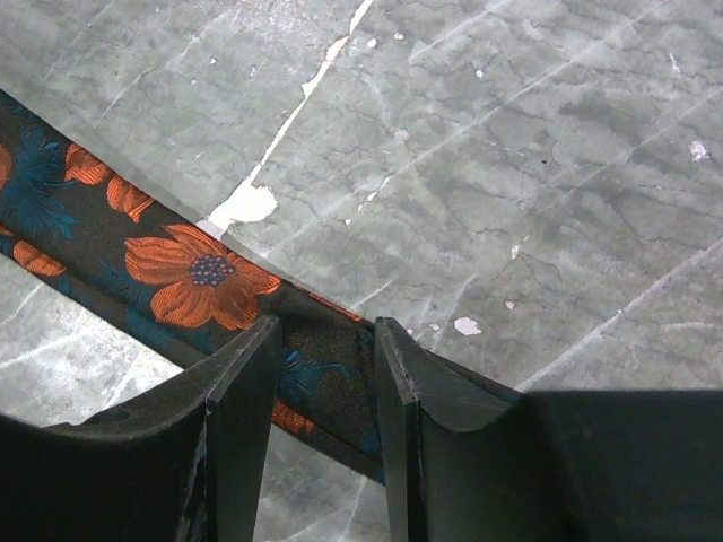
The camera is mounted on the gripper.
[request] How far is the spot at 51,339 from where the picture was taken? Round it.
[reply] 0.15m
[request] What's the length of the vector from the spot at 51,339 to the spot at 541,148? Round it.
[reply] 0.17m
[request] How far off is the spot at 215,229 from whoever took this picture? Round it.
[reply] 0.16m
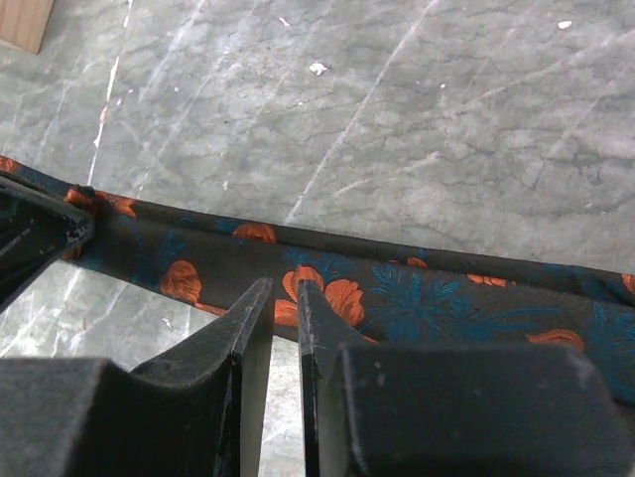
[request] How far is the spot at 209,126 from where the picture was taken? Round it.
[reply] 0.21m
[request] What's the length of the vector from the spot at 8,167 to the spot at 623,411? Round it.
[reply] 0.29m
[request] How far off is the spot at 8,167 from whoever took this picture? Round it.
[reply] 0.22m
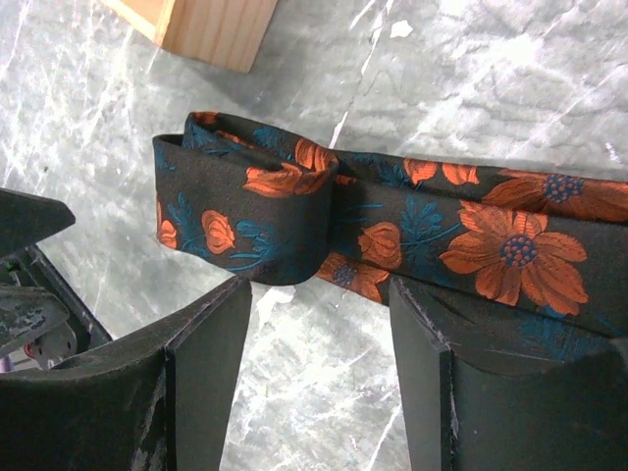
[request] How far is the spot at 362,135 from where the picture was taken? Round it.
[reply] 0.17m
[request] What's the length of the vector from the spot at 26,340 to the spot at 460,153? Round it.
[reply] 0.17m
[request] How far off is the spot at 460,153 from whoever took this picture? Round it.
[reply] 0.15m
